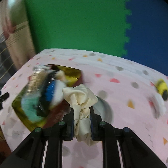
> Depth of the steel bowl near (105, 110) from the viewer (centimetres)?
17.0
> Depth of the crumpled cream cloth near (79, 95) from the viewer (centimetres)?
11.0
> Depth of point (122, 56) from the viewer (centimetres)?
38.2
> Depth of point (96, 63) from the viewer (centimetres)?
35.7
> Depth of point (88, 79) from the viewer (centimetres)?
29.5
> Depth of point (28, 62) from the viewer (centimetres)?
48.6
